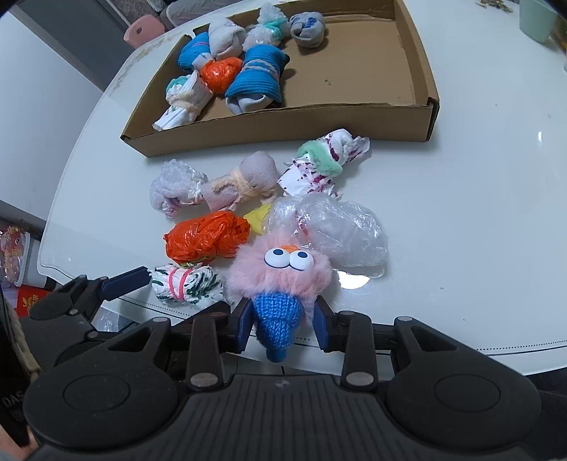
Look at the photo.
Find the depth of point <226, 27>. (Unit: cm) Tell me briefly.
From the viewpoint of this photo, point <226, 27> is 21.7 cm away.

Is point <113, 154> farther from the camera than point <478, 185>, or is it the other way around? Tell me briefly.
Of point <113, 154> and point <478, 185>, the one farther from the camera is point <113, 154>.

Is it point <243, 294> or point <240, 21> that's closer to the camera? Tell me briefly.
From the camera's viewpoint, the closer of point <243, 294> and point <240, 21> is point <243, 294>.

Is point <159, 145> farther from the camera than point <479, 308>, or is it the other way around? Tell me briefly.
For point <159, 145> versus point <479, 308>, the deeper object is point <159, 145>.

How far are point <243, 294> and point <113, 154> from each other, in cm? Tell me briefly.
The actual distance between point <243, 294> and point <113, 154> is close to 31.2 cm.

